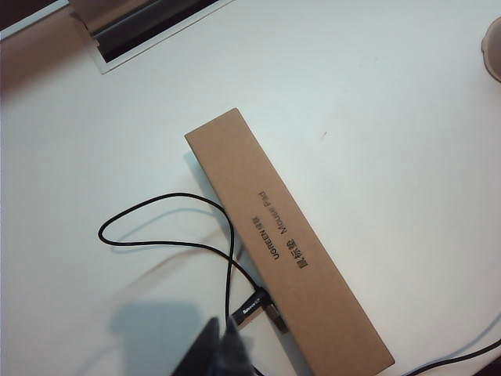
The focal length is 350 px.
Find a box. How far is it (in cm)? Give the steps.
Pixel: (286, 251)
Endpoints: (257, 269), (315, 234)
Apparent span = √((315 − 257)² + (269 − 234)²) = 68 px
Real span ≈ 6.5 cm
Depth = focal length × real span ÷ apparent span = 350 × 6.5 ÷ 68 = 33.5 cm
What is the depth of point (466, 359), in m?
0.350
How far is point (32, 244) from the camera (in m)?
0.436
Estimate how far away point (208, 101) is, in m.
0.479
